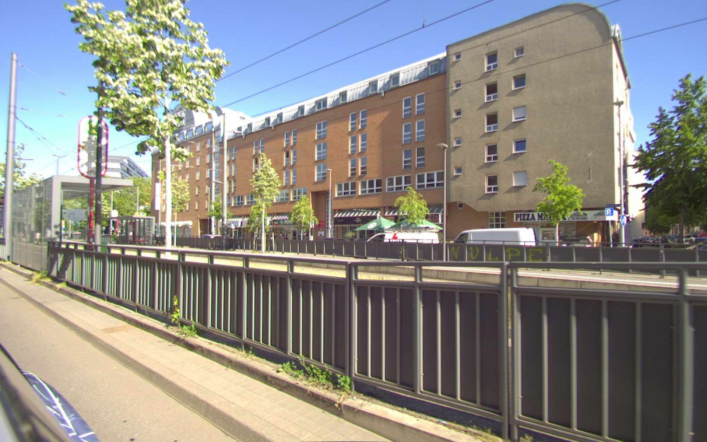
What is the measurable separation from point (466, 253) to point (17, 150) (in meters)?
24.3

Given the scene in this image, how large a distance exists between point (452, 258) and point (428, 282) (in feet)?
11.6

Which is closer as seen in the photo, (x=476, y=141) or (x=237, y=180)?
(x=476, y=141)

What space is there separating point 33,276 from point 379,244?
11.9 m

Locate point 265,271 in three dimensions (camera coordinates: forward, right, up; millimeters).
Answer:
(14682, -3303, -2014)

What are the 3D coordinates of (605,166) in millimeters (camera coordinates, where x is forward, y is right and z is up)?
(27282, 19102, 3823)

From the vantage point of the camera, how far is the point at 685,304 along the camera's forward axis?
305 inches

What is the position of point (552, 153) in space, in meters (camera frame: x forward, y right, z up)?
(29.59, 16.47, 5.19)

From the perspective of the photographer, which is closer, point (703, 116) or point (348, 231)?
point (703, 116)

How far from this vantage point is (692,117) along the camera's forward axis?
1124 inches

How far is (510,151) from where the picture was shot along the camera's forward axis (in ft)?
104

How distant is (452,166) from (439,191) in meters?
2.88

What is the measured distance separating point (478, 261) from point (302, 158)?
3992 cm

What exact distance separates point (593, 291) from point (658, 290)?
1253 millimetres

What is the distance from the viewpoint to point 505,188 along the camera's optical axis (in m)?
32.0

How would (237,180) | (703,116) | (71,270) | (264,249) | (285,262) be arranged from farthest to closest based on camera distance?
(237,180)
(703,116)
(264,249)
(285,262)
(71,270)

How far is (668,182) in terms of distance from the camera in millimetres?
29450

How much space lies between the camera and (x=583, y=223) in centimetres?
2916

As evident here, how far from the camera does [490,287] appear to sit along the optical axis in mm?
10165

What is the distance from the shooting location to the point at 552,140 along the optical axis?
29.7m

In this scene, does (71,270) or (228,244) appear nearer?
(71,270)

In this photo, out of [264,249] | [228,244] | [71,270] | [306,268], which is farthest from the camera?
[228,244]

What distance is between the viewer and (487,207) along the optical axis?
32933 millimetres
